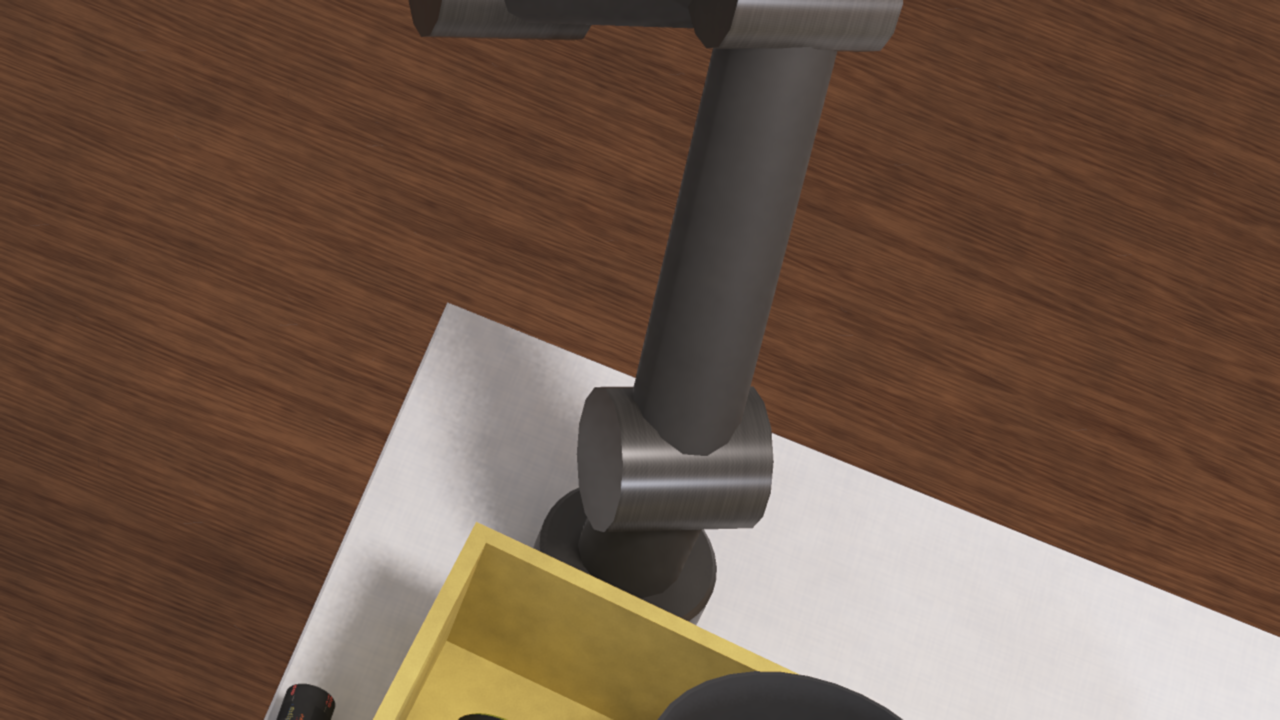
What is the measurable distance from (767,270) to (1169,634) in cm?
50.6

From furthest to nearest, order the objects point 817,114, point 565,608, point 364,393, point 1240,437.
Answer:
point 1240,437 > point 364,393 > point 565,608 > point 817,114

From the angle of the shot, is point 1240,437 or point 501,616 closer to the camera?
point 501,616

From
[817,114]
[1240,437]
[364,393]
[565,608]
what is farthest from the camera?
[1240,437]

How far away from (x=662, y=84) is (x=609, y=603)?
1754 mm

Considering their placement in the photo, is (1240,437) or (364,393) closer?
(364,393)

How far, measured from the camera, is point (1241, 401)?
3.79 m

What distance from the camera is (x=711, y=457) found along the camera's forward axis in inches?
85.57

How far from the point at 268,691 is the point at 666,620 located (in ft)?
3.75

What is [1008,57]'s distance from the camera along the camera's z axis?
4.03 metres

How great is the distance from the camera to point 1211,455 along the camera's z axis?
12.253 feet

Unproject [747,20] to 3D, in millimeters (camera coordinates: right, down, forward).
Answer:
(62, -195, 1964)

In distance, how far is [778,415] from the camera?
3.61 metres

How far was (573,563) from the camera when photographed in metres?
2.28

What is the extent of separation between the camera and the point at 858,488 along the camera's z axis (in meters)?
2.43

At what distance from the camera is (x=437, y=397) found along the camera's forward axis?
7.813 feet

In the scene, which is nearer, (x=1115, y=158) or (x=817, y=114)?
(x=817, y=114)

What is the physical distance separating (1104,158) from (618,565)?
1.84 m

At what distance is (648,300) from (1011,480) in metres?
0.43

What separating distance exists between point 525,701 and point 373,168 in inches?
59.21

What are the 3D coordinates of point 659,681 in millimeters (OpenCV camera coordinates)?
(13, 208, 2207)

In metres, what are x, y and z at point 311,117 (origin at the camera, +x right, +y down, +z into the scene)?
(-0.355, -0.262, 3.691)

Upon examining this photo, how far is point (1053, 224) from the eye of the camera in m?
3.88
